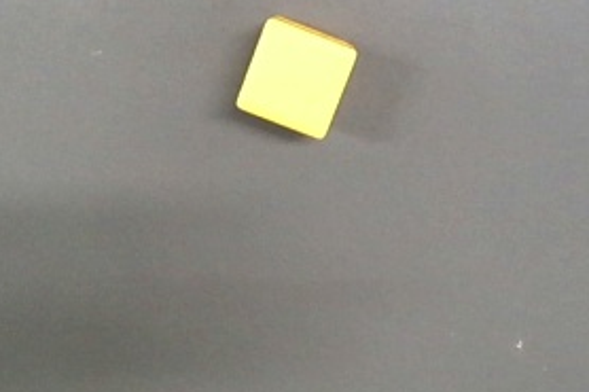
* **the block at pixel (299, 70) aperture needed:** 2.0 inches
